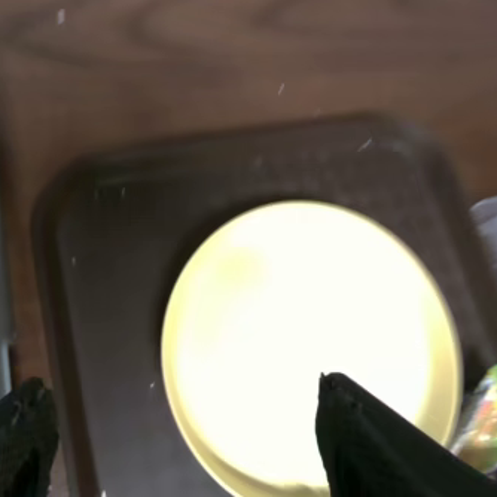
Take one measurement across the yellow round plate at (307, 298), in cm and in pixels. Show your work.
Real span: about 18.6 cm
Edge pixels: (170, 404), (436, 288)
Span in pixels = sqrt((436 - 170)^2 + (404 - 288)^2) = 290 px
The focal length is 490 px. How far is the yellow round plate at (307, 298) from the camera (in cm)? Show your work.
Distance from the camera = focal length * real span / span in pixels = 490 * 18.6 / 290 = 31.4 cm
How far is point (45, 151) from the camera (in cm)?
31.7
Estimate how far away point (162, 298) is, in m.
0.30
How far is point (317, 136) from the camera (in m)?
0.34
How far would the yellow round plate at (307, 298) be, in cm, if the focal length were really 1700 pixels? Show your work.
Distance from the camera = focal length * real span / span in pixels = 1700 * 18.6 / 290 = 109.0 cm
